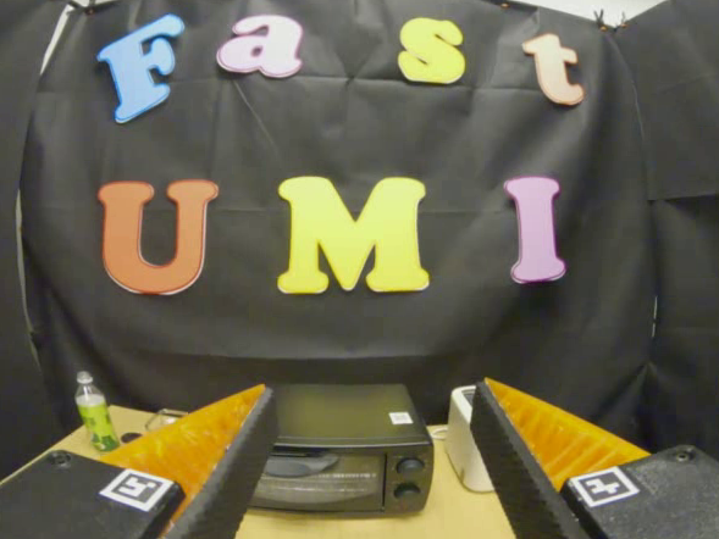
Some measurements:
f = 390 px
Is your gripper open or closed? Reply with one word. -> Open
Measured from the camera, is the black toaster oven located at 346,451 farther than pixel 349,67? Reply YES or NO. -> NO
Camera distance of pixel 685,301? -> Estimated at 80.4 cm.
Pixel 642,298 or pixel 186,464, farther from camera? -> It would be pixel 642,298.
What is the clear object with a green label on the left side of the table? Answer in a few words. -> A plastic drink bottle.
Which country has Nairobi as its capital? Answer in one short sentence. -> Nairobi is the capital of Kenya.
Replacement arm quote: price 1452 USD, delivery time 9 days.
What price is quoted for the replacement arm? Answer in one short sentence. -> The replacement arm is quoted at 1452 USD.
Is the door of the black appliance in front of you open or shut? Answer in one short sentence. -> Its door is shut.
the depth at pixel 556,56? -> Its depth is about 90.5 cm.
